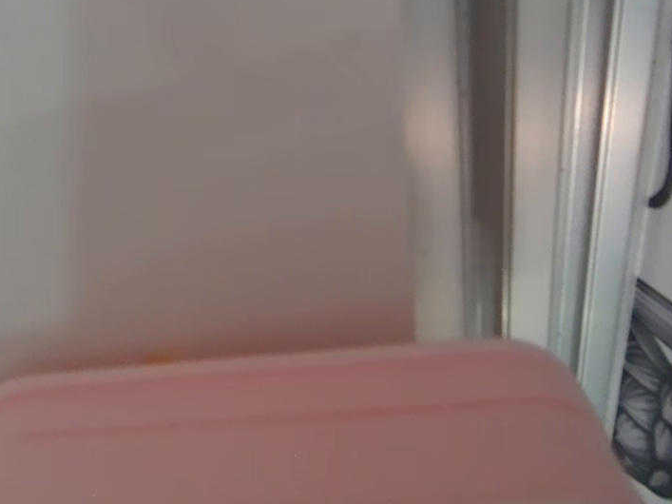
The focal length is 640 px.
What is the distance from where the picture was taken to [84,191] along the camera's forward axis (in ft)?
0.240

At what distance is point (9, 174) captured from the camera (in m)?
0.070

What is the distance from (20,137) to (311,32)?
3.5cm

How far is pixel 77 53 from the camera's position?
6.6cm

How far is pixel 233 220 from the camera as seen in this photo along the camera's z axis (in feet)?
0.265

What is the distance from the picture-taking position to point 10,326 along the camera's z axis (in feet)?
0.262

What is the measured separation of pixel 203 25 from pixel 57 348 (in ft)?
0.146

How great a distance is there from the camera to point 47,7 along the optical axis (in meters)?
0.062

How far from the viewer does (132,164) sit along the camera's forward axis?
2.88 inches

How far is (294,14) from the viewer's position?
7.0 centimetres

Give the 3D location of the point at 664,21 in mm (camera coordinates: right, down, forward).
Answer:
(70, -47, 139)

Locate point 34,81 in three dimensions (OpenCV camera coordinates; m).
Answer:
(-0.033, -0.017, 0.066)

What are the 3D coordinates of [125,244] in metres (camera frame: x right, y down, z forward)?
(-0.026, -0.001, 0.078)

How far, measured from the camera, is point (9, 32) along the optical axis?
63mm
